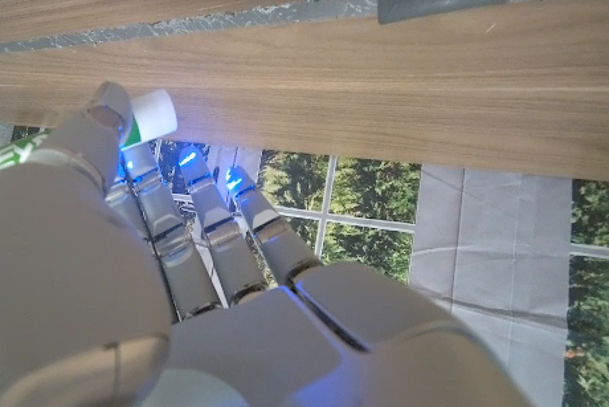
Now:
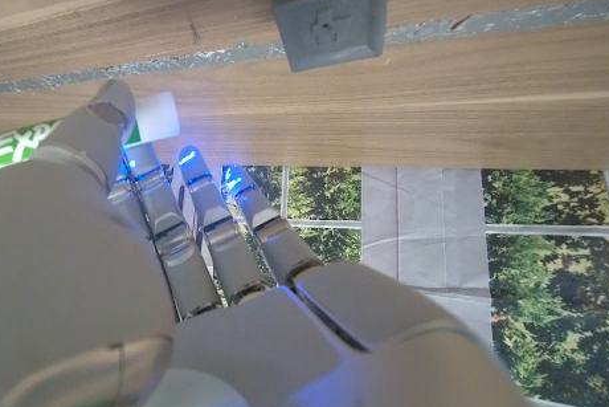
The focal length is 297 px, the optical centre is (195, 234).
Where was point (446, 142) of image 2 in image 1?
[538, 141]
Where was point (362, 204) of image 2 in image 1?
[417, 206]
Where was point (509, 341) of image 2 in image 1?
[584, 382]
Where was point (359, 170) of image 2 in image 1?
[418, 167]
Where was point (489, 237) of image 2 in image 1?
[573, 260]
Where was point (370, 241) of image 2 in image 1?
[422, 248]
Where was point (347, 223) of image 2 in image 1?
[398, 225]
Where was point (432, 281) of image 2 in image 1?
[494, 301]
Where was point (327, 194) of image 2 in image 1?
[378, 190]
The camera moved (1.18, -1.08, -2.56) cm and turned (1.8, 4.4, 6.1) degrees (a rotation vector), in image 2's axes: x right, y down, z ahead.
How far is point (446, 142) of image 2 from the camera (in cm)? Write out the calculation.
Same point in image 1: (538, 141)
Lens distortion: small, but non-square pixels can throw off triangulation
Estimated depth ~ 35.8 cm
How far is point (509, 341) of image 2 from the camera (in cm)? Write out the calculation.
Same point in image 1: (584, 382)
Lens distortion: small, but non-square pixels can throw off triangulation
Estimated depth ~ 36.9 cm
